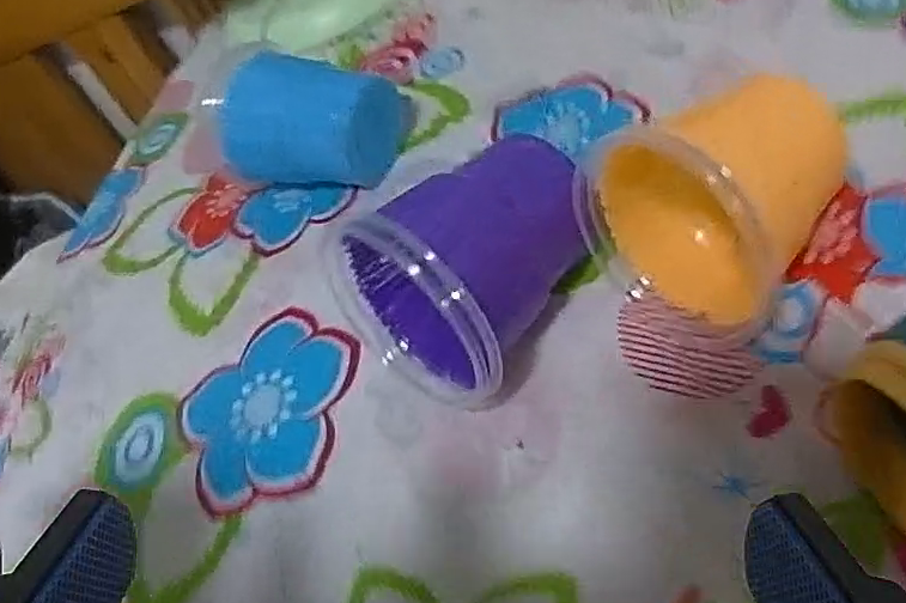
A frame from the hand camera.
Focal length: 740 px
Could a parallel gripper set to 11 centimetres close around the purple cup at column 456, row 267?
yes
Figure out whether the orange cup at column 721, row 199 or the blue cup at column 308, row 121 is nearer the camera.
The orange cup, I think.
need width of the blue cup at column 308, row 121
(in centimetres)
6.2 centimetres wide.
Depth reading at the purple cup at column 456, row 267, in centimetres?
The depth is 21.4 centimetres.
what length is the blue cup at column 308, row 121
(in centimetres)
It's 9.3 centimetres long.
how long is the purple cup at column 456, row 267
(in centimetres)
Maybe 8.9 centimetres.
